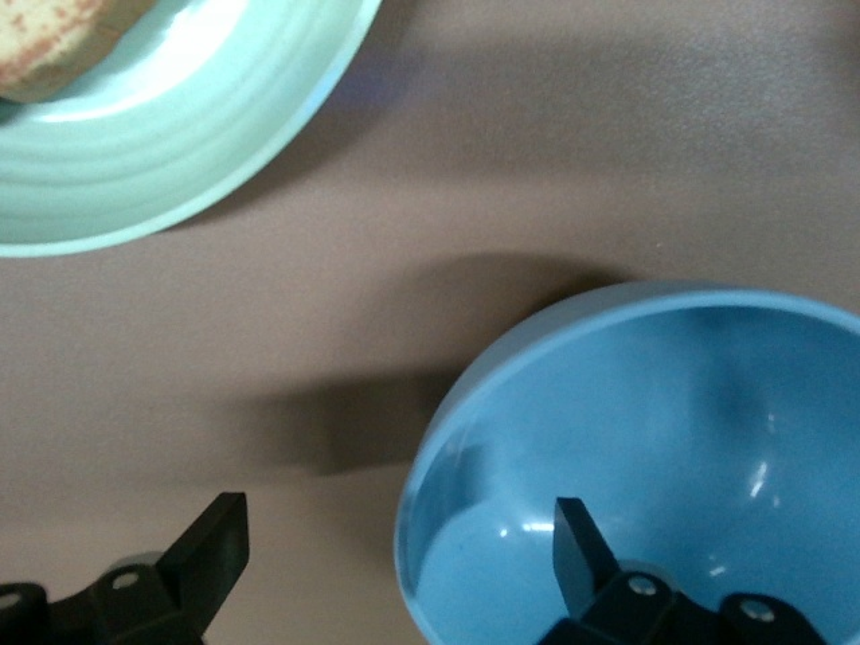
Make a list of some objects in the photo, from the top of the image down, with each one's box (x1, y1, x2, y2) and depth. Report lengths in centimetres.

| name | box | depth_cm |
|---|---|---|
| mint green plate | [0, 0, 380, 257] | 13.1 |
| blue bowl | [395, 282, 860, 645] | 16.6 |

